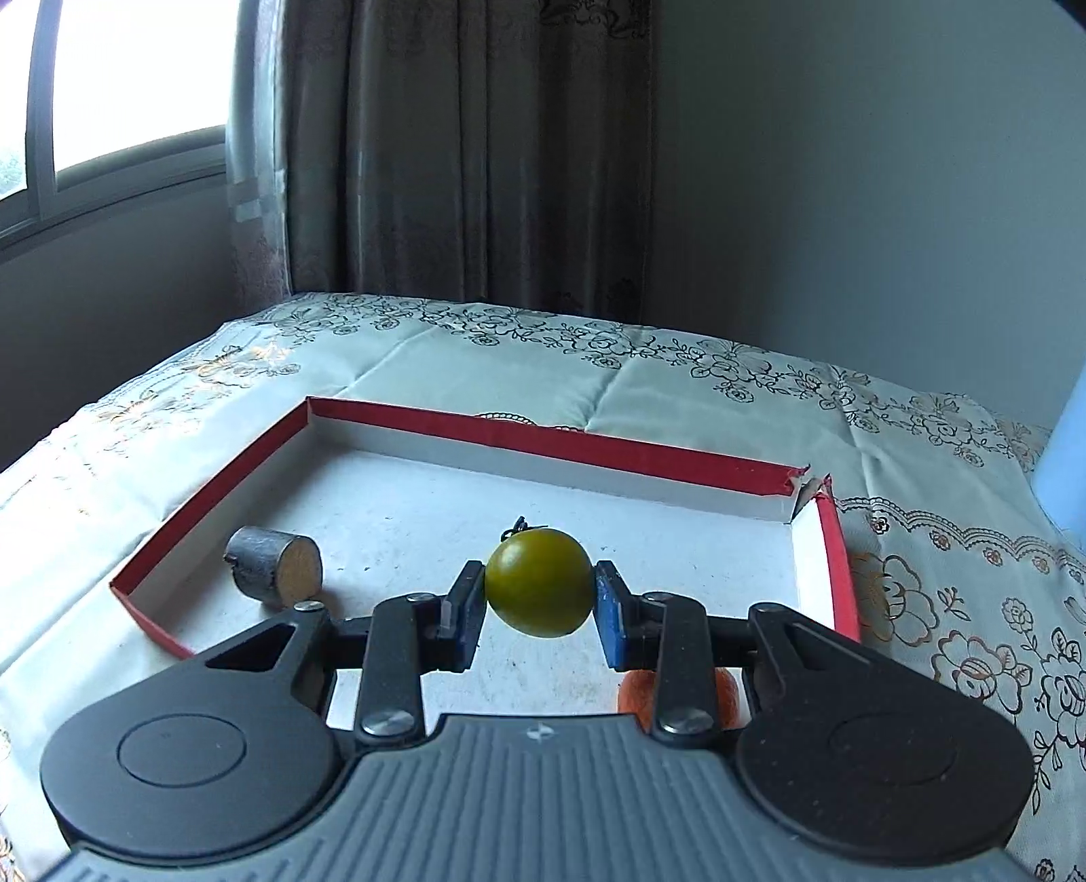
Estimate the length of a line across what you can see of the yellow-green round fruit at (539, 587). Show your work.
Real size ≈ 3.0 cm
Endpoints: (539, 528), (539, 636)
Apparent size = 636 - 528 = 108 px
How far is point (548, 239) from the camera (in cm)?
102.1
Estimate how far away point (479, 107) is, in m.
0.712
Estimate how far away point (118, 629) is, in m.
0.185
